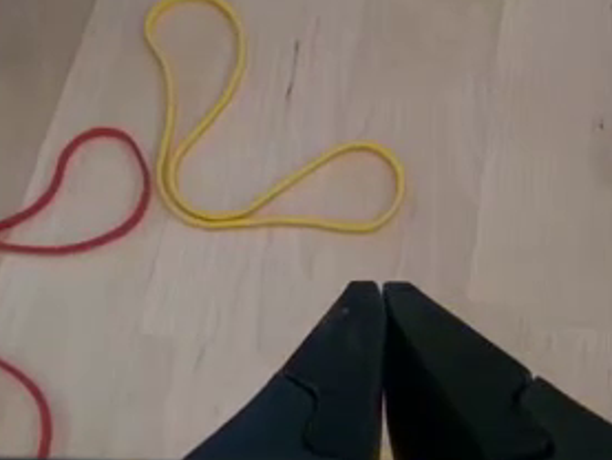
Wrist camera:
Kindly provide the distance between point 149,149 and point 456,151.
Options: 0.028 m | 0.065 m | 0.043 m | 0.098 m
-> 0.098 m
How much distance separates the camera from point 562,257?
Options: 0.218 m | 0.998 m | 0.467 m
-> 0.218 m
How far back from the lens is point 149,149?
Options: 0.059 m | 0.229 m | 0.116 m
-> 0.229 m
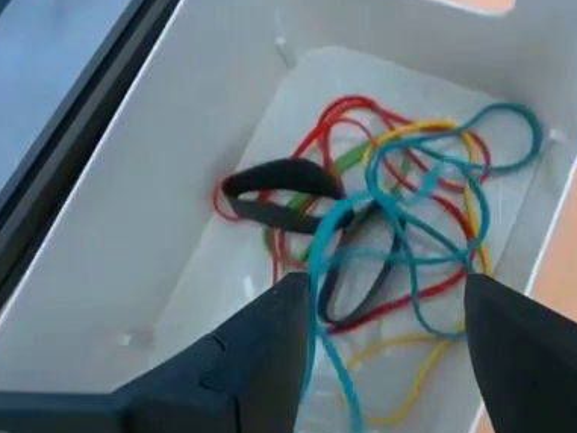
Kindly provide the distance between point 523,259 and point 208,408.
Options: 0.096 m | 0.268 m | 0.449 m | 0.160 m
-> 0.160 m
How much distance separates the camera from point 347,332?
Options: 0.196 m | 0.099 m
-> 0.196 m
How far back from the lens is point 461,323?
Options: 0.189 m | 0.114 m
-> 0.189 m
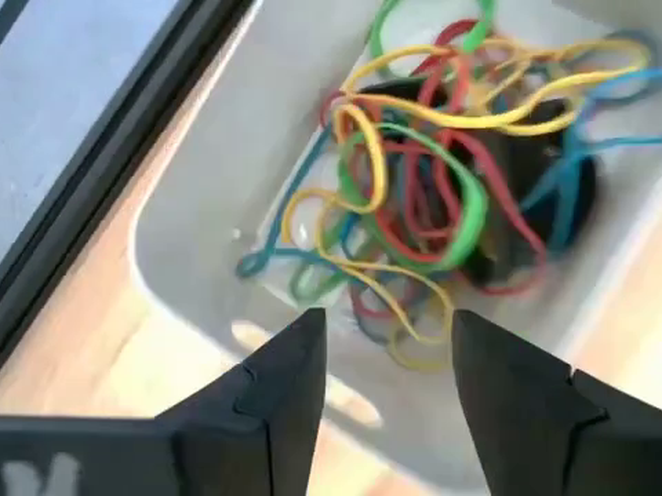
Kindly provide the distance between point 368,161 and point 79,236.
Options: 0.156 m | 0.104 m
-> 0.156 m
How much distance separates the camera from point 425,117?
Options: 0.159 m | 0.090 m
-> 0.159 m
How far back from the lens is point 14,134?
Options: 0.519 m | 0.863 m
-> 0.863 m
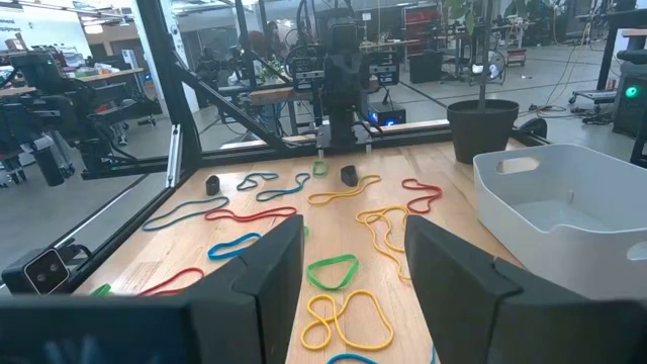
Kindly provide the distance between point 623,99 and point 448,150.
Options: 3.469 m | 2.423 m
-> 3.469 m
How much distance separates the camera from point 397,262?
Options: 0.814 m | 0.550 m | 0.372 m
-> 0.372 m
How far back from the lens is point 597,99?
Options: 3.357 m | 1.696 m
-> 3.357 m
